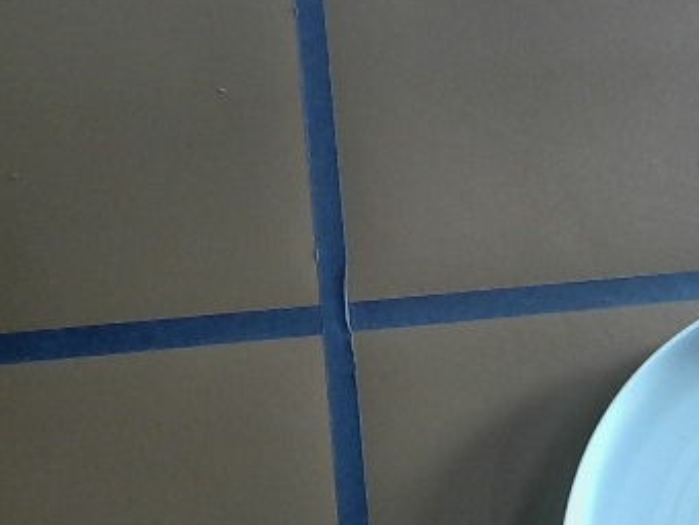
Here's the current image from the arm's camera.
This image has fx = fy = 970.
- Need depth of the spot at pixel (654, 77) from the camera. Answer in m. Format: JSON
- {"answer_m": 0.33}
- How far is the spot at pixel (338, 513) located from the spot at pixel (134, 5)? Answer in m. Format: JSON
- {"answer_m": 0.18}
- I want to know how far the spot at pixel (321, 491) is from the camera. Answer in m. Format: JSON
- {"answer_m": 0.32}
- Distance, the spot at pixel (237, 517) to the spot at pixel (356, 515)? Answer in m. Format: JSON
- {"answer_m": 0.04}
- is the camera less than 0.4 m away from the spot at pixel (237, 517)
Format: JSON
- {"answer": true}
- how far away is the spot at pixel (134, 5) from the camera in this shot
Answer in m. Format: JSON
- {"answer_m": 0.33}
